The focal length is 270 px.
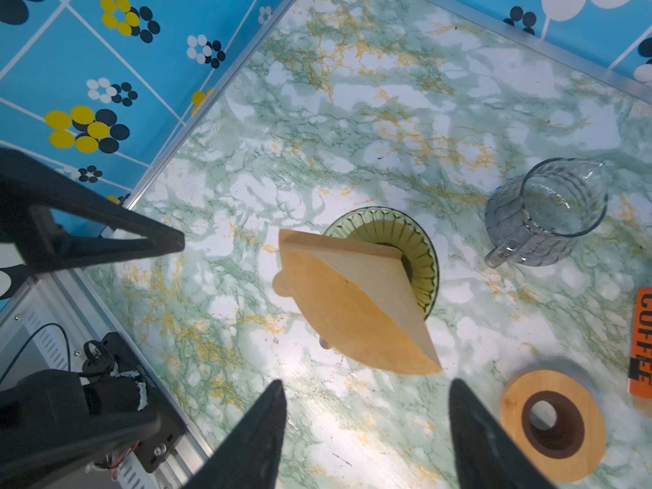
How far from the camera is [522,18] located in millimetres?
374

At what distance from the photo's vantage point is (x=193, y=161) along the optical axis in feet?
1.715

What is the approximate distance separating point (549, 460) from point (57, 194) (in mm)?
437

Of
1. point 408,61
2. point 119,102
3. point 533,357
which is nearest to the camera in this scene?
point 533,357

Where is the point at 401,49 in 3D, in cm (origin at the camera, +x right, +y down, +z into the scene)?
(12.5, -30.0, 42.5)

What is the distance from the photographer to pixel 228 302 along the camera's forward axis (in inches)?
17.55

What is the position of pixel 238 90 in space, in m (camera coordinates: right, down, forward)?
(-0.154, -0.264, 0.521)

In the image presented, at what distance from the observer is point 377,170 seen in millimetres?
402

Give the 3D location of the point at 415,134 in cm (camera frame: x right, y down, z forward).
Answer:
(13.7, -15.5, 39.1)

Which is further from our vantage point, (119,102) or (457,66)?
(119,102)

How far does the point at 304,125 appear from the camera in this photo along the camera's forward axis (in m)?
0.460

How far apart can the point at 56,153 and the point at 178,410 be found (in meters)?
0.426

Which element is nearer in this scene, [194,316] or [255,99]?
[194,316]

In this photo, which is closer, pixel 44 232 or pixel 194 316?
pixel 44 232

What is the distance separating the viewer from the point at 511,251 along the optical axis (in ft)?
0.831

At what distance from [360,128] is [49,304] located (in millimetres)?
612

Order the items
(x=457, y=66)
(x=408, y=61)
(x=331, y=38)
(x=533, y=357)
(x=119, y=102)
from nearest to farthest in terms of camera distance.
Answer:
1. (x=533, y=357)
2. (x=457, y=66)
3. (x=408, y=61)
4. (x=331, y=38)
5. (x=119, y=102)

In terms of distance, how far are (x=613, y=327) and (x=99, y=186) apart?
0.828m

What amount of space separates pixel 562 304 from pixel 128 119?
730mm

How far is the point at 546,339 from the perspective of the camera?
29.2 centimetres

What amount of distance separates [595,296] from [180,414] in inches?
22.60

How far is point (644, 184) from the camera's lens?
0.279 meters

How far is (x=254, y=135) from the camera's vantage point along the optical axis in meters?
0.490
